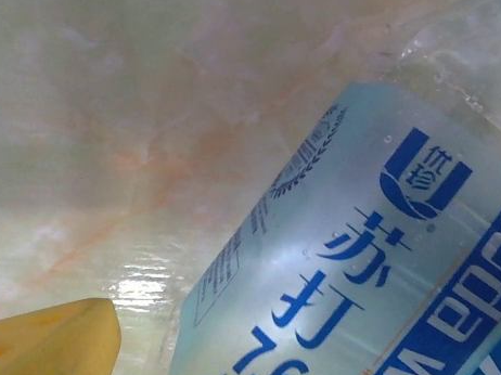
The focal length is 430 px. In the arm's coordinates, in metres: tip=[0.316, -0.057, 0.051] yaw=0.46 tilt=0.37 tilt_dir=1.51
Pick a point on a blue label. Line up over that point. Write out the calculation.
Blue label: pixel (407, 367)
Spot straight below the gripper: (319, 294)
Offset right in the picture ~ 0.016 m
Offset up in the picture ~ -0.009 m
Picture right, in the arm's axes = (cos(yaw), sin(yaw)) = (cos(0.46), sin(0.46)) = (0.896, 0.444)
Picture up, in the arm's axes = (-sin(yaw), cos(yaw)) = (-0.444, 0.896)
Move = offset right * picture right + offset up * picture up = 0.016 * (0.896, 0.444) + (-0.009) * (-0.444, 0.896) = (0.018, -0.001) m
Target = tip + move = (0.316, -0.057) + (0.018, -0.001) = (0.334, -0.058) m
Length of the move = sqrt(0.018**2 + (-0.001)**2) = 0.018 m
Lined up before moving (within 0.02 m)? 0.018 < 0.02, so yes
